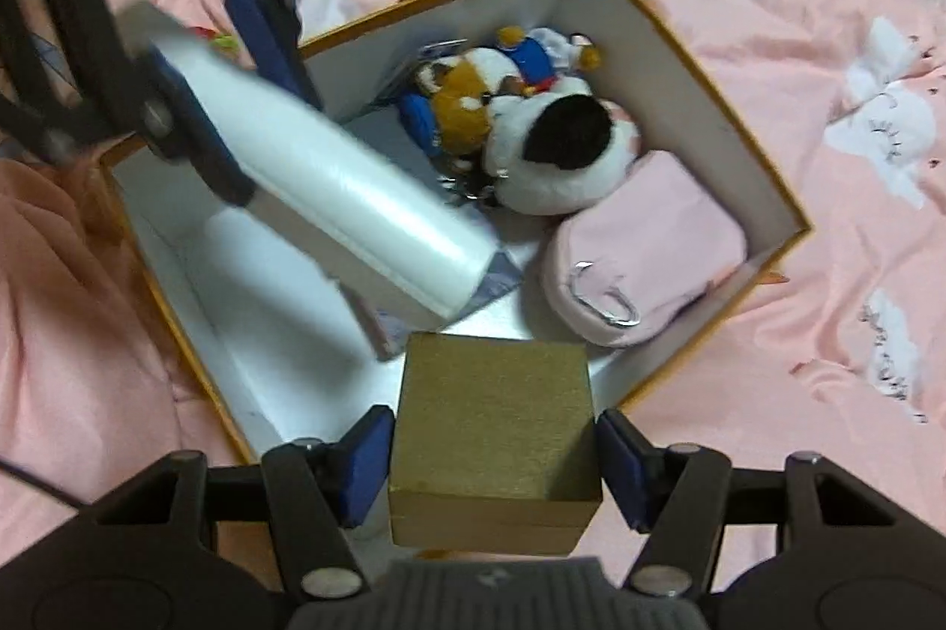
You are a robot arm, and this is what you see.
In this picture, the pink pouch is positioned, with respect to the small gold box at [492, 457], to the right.
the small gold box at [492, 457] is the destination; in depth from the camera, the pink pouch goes closer
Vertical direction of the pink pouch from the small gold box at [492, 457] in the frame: up
